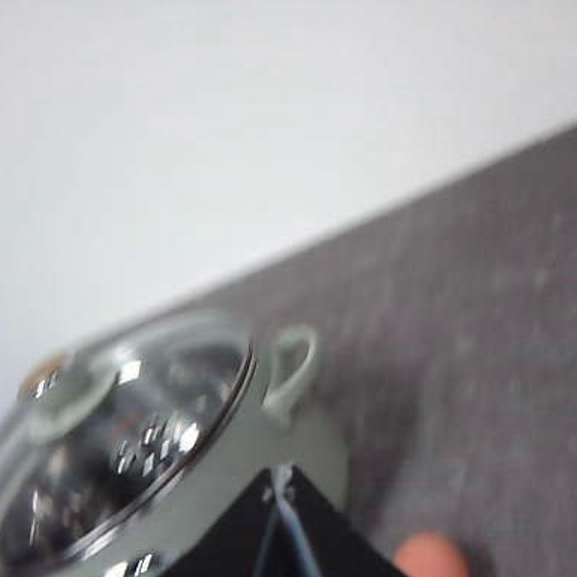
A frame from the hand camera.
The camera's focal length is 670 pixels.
Input: In the gripper's frame of reference, is the egg up or down from the jaws' axis, and how much? Roughly is fine.
Output: 0.15 metres down
Input: Lateral shift needed to align the end effector with the egg? Roughly is fine.
Output: 0.08 metres right
Input: How far in front of the tool tip does the egg sit along the tool axis, ignoring sideways offset? Roughly is fine.
Output: 0.17 metres
